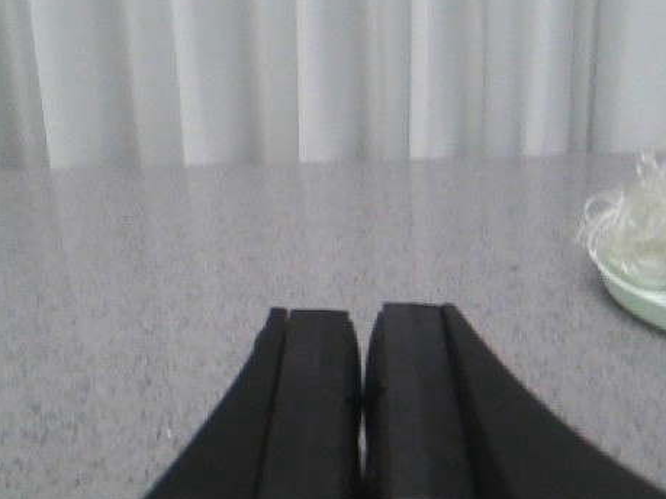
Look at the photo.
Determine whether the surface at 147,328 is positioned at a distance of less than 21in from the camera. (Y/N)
Y.
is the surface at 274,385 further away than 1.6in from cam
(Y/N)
Y.
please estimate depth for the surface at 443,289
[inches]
Seen from the camera, the surface at 443,289 lies at a depth of 17.6in.
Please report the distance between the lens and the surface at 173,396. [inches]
Relative to the camera, the surface at 173,396 sits at a depth of 13.6in.
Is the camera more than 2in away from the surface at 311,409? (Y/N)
Y.
